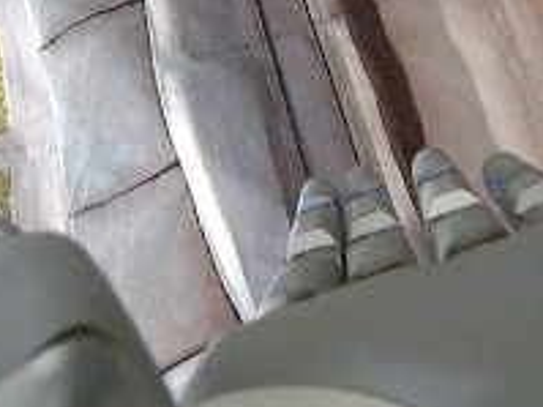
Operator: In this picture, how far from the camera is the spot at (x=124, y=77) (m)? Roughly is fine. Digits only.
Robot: 0.64
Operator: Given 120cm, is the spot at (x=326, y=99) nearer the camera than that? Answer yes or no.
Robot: Yes
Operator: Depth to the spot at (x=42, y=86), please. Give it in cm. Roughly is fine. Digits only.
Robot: 70
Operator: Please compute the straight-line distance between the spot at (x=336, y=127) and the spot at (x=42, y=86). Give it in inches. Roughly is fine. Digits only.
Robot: 14
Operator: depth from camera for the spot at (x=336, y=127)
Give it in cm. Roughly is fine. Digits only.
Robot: 57
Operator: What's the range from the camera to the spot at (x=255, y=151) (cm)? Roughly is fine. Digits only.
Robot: 57
